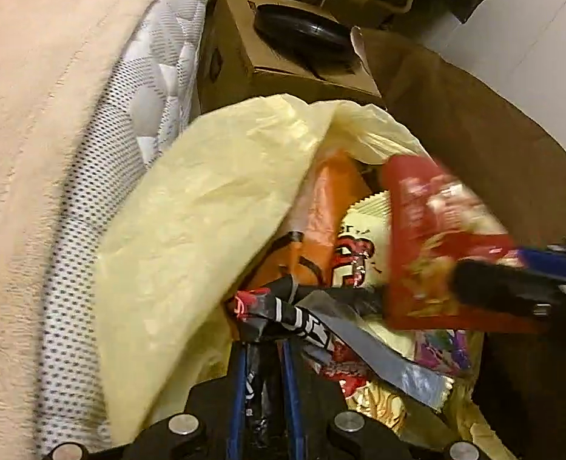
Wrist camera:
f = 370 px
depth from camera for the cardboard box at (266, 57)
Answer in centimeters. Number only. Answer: 63
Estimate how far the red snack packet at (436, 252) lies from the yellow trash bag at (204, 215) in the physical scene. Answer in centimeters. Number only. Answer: 9
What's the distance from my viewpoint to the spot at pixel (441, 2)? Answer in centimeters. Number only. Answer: 87
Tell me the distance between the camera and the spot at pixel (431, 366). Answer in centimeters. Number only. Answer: 15
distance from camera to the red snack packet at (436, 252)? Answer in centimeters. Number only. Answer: 14
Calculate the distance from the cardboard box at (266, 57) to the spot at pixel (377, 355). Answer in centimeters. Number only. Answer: 62
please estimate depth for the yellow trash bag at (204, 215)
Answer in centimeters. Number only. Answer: 12
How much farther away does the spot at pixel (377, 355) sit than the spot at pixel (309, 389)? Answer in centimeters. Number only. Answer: 5
